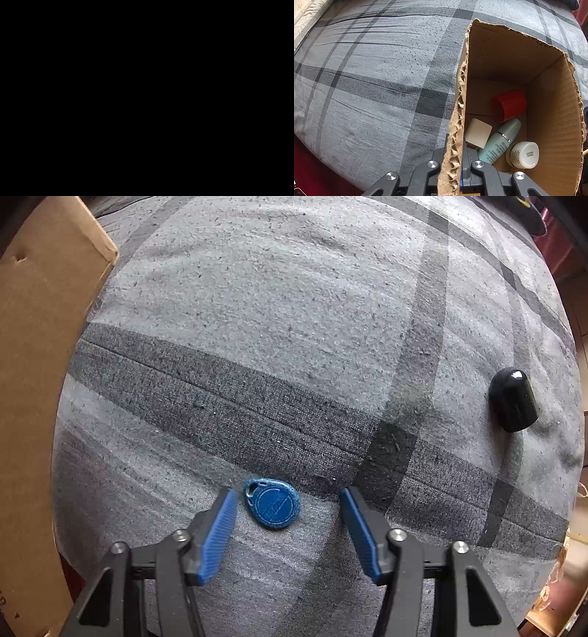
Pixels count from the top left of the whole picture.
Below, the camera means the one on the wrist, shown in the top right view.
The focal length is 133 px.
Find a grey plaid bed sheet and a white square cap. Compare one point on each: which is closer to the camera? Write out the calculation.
Grey plaid bed sheet: at (380, 73), depth: about 22.0 cm
White square cap: at (477, 132), depth: about 16.4 cm
Comparison: 16.4 < 22.0
Answer: white square cap
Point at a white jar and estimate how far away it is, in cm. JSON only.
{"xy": [523, 154], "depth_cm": 15.2}
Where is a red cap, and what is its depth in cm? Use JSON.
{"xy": [509, 104], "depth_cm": 17.8}
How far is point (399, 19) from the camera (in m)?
0.260
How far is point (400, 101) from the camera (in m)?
0.205
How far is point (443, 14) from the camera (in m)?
0.263
